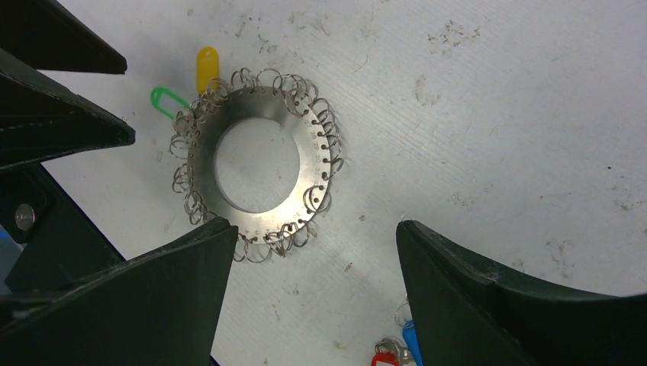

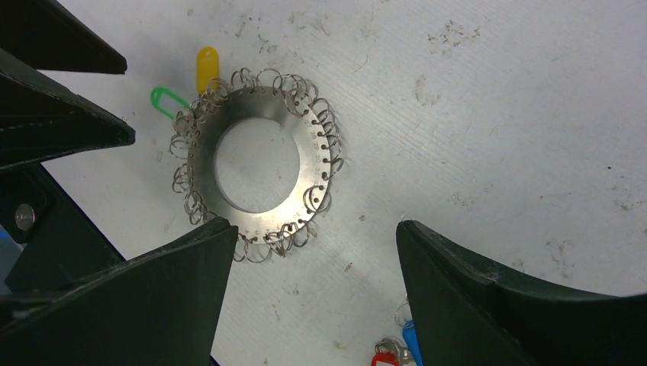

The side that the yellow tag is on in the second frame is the left.
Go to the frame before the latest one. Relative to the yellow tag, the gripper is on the right.
